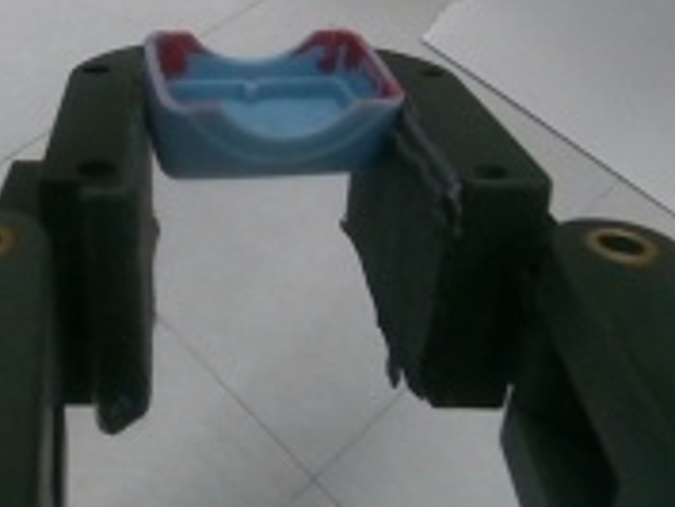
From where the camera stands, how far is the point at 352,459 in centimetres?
14.9

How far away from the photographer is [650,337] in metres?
0.073

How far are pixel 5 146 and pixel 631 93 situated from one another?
0.474 feet

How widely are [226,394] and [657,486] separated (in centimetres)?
9.7

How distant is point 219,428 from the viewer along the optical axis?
147 millimetres

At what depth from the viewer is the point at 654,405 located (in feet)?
0.217

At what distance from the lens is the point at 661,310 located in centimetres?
7.7

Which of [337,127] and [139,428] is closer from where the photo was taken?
[337,127]

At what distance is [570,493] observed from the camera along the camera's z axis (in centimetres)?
8.2

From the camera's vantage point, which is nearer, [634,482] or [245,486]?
[634,482]

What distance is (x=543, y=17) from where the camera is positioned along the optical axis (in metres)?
0.214

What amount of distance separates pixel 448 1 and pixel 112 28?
8.6cm

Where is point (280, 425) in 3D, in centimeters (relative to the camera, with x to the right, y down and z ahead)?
(-1.1, 3.0, 15.0)

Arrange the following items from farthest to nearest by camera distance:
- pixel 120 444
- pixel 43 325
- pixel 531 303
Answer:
pixel 120 444 → pixel 531 303 → pixel 43 325

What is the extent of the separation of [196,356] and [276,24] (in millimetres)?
91

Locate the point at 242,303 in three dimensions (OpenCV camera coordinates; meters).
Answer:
(-0.019, 0.010, 0.161)

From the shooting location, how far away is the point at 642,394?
0.221 feet

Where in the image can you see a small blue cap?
(272,101)
